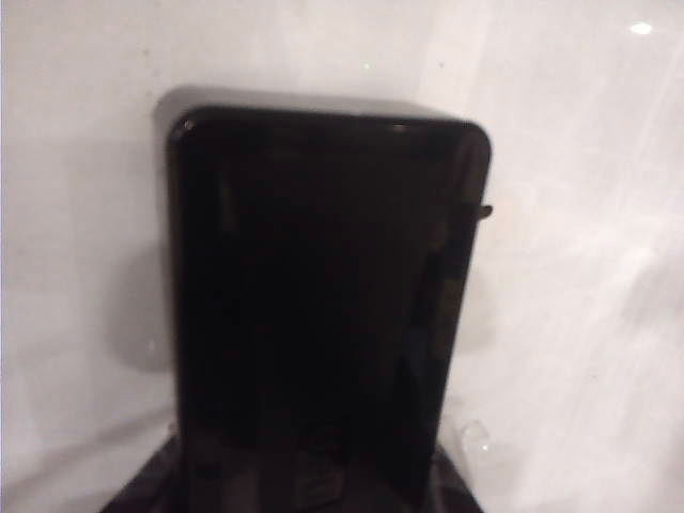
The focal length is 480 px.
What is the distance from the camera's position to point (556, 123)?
109 millimetres

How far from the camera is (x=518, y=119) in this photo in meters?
0.106

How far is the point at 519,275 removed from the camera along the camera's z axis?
0.125m

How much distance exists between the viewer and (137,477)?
0.081 metres

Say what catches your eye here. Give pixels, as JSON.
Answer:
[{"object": "black magnetic whiteboard eraser", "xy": [322, 310]}]

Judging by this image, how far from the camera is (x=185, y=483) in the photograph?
83 millimetres

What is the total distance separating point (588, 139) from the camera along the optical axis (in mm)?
113

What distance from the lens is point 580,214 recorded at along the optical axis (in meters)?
0.122
